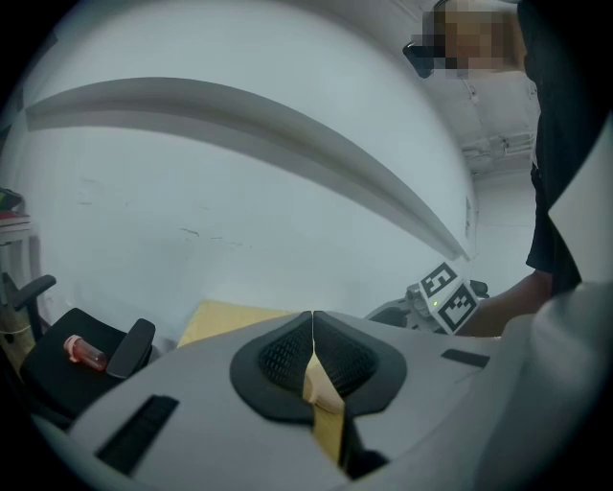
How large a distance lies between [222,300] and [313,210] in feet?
1.775

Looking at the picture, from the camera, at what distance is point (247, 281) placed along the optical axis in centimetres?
54.6

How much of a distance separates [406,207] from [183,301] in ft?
4.552

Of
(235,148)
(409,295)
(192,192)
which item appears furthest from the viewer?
(235,148)

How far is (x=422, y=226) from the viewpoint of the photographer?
42.30 inches

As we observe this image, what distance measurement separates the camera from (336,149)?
21.99 inches

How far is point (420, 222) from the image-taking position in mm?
1045

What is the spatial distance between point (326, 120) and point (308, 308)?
81.3 centimetres

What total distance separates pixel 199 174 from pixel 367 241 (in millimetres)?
856

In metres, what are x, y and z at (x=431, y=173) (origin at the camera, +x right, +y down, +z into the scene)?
(0.869, -0.503, 0.780)

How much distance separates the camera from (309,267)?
0.655 meters

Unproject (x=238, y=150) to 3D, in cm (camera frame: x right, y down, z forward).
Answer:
(-27.7, -37.0, 47.8)

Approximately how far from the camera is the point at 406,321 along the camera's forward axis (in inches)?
7.36

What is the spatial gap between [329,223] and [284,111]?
1.623 feet

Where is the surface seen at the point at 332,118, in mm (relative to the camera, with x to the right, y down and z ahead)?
(93, -480, 447)

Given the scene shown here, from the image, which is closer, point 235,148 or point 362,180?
point 235,148

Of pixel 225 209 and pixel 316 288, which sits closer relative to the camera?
pixel 225 209

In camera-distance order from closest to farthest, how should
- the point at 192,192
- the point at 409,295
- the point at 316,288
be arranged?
the point at 409,295, the point at 192,192, the point at 316,288

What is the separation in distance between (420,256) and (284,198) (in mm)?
1240

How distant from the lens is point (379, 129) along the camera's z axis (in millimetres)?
549

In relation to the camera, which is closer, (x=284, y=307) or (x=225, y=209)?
(x=225, y=209)

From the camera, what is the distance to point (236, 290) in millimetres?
530

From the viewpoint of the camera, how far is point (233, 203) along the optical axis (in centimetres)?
49.8
